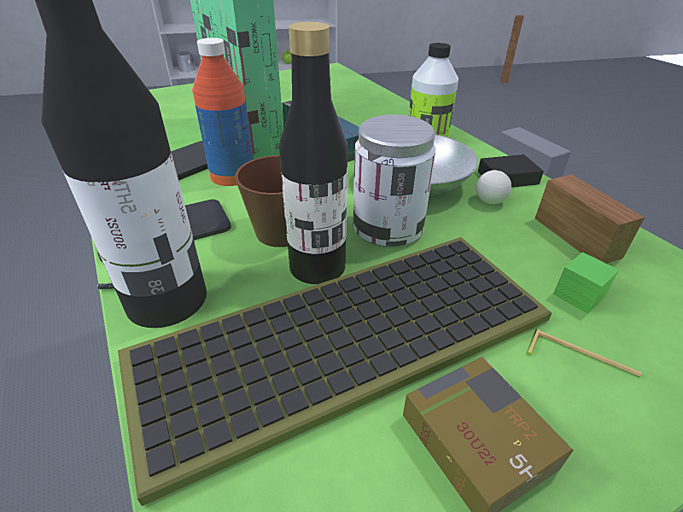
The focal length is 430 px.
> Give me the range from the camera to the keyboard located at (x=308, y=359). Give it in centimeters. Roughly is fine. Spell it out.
thirty-five centimetres
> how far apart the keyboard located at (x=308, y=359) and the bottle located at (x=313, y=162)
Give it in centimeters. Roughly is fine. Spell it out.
sixteen centimetres
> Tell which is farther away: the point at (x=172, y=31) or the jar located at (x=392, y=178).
the point at (x=172, y=31)
